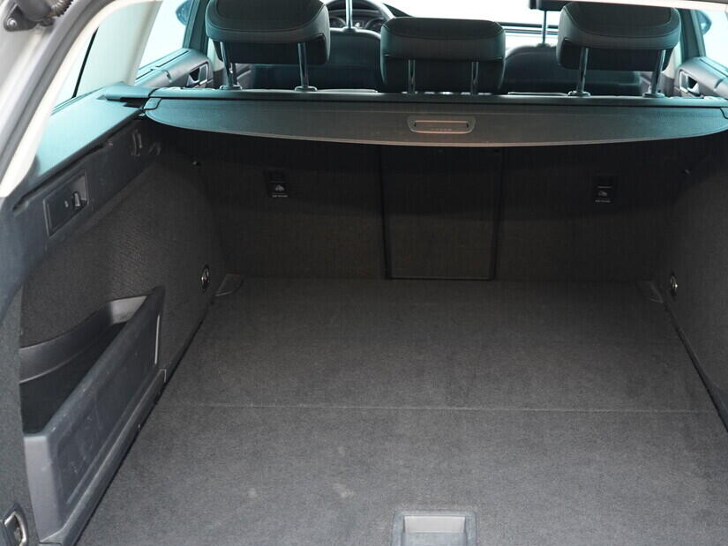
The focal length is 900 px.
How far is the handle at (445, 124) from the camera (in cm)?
160.7
